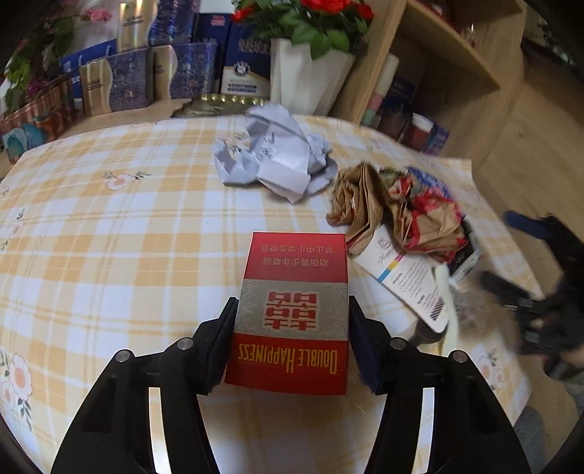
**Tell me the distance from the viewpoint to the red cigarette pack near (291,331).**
~98 mm

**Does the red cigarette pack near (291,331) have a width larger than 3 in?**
no

